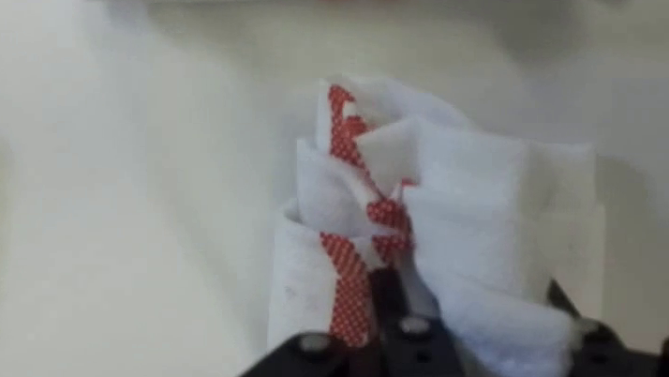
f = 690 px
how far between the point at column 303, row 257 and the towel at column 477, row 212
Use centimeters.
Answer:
The distance separating the point at column 303, row 257 and the towel at column 477, row 212 is roughly 5 centimeters.
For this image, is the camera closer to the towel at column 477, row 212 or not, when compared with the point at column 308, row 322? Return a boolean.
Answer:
true
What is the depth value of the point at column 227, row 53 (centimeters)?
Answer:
From where the picture was taken, the point at column 227, row 53 is about 21 centimeters away.
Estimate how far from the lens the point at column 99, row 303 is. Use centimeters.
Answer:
In this image, the depth of the point at column 99, row 303 is roughly 23 centimeters.
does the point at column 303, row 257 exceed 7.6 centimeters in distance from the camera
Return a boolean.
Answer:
true
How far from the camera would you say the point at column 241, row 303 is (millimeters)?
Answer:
In this image, the depth of the point at column 241, row 303 is roughly 222 millimeters.
